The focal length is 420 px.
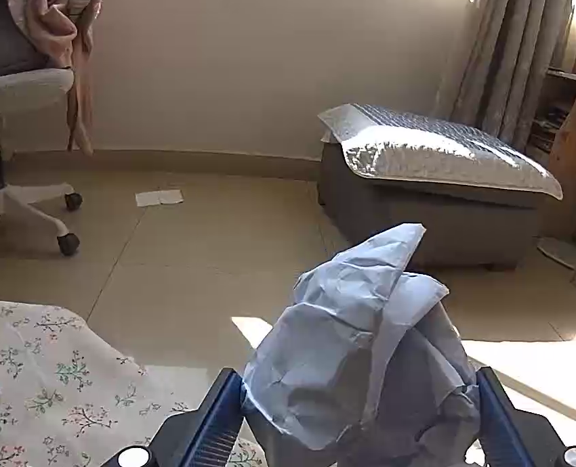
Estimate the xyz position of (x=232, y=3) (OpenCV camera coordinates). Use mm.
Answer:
(-245, -889, 1439)

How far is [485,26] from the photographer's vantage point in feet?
4.264

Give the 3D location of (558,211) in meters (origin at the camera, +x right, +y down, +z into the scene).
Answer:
(1.104, -0.114, 1.467)

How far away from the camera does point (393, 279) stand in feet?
0.302

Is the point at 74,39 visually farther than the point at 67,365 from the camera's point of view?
Yes

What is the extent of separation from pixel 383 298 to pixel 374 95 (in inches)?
65.45

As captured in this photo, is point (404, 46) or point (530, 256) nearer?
point (530, 256)

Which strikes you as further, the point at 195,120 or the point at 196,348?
the point at 195,120

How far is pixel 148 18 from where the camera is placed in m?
1.440

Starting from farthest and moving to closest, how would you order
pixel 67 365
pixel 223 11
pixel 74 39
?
pixel 223 11, pixel 74 39, pixel 67 365

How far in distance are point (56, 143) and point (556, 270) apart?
2.081 meters

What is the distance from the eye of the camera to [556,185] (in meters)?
1.016

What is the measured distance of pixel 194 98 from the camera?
1601 millimetres

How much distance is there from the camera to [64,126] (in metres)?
1.595

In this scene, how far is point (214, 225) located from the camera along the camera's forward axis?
1279 mm

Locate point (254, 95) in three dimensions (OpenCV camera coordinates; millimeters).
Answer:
(-146, -551, 1609)

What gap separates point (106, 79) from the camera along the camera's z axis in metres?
1.532

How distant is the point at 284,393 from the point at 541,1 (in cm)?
171.2

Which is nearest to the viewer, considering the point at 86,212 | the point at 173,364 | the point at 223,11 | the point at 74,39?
the point at 173,364

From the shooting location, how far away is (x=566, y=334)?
914 mm

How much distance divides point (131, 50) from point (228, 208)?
2.609ft

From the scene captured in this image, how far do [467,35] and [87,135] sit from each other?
53.57 inches

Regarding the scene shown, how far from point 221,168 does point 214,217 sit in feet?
1.416
